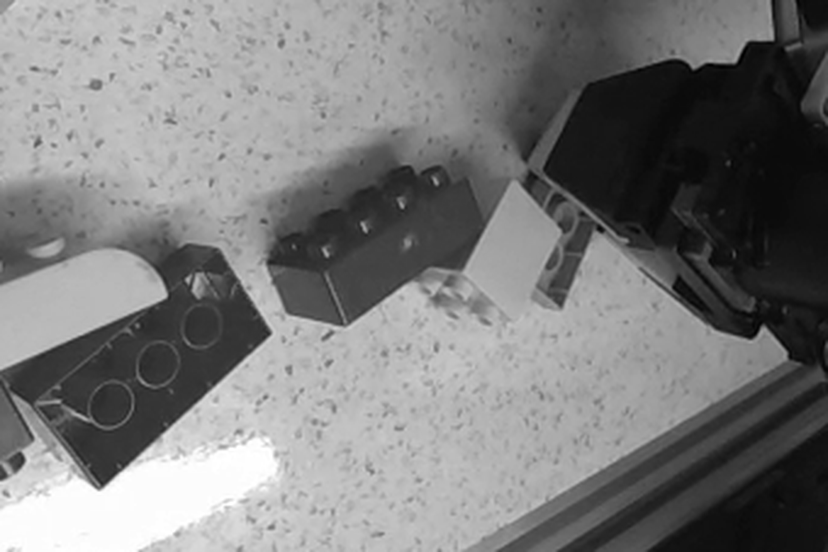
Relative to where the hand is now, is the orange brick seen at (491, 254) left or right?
Right
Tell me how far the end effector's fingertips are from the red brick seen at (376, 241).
19.1 centimeters
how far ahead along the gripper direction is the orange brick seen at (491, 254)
20.3 centimeters
